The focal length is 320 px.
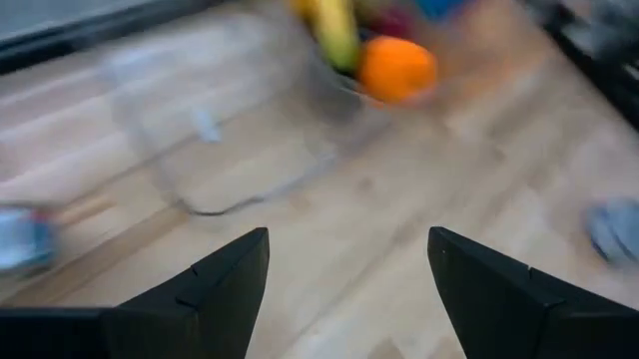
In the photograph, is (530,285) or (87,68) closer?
(530,285)

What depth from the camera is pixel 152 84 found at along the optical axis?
32.3cm

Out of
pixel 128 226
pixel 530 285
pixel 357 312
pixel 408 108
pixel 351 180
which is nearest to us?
pixel 530 285

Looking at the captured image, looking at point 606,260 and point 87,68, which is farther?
point 606,260

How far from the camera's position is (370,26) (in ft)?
1.185

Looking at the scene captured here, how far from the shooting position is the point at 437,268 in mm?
101

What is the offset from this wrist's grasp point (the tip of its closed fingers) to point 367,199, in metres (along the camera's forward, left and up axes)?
(0.237, -0.039, 0.000)

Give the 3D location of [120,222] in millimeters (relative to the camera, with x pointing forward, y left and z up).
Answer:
(273, 172, -34)

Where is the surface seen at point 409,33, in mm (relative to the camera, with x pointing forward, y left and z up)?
(381, -104, 177)

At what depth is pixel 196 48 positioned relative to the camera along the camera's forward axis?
0.352m

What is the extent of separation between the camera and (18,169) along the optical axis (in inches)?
10.45

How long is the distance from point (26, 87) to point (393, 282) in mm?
388

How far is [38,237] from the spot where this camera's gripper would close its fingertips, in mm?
226

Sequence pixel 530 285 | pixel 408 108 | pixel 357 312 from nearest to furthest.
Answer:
pixel 530 285 < pixel 357 312 < pixel 408 108

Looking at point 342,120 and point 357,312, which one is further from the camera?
point 342,120

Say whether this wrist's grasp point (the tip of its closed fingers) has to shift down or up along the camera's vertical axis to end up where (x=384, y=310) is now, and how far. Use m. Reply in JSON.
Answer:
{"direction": "down", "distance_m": 0.105}

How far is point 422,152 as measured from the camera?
1.281ft

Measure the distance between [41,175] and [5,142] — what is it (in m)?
0.042

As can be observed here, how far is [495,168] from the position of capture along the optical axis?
417 millimetres

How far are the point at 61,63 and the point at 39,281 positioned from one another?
20.2 cm

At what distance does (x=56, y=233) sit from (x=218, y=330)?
0.894ft

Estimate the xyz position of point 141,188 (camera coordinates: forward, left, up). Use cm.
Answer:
(28.7, 16.1, -0.6)

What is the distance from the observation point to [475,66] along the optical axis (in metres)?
0.472

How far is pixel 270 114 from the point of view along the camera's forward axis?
350 millimetres

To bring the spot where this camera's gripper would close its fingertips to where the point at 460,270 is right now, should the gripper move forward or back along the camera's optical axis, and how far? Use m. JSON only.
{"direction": "back", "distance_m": 0.022}

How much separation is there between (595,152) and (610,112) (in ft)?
0.342

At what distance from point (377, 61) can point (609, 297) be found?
0.411m
